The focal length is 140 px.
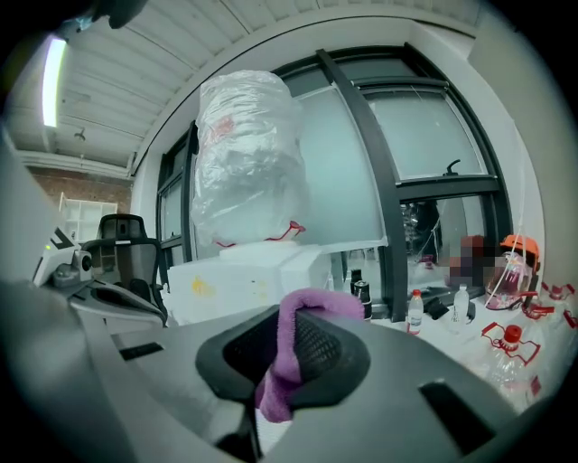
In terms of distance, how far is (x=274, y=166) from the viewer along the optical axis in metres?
0.210

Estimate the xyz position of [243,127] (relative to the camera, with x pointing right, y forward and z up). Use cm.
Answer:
(-8.2, 20.0, 19.6)

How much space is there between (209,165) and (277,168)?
0.128 m

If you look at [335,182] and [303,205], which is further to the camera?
[335,182]

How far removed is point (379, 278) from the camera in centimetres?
68.9

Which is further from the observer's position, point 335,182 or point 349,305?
point 335,182

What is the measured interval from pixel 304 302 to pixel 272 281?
0.146 feet

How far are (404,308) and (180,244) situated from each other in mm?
2034

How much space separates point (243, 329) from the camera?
0.217ft

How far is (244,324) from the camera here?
0.073 metres

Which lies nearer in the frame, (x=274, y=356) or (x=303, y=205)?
(x=274, y=356)

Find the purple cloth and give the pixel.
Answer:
(290, 362)

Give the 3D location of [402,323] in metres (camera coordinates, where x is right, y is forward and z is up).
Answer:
(0.563, 0.492, -0.430)

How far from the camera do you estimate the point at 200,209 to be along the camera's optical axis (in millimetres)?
228

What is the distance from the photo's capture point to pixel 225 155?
0.202 m

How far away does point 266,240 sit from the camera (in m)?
0.255

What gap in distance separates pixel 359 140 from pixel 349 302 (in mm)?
934

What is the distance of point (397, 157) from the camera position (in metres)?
0.576
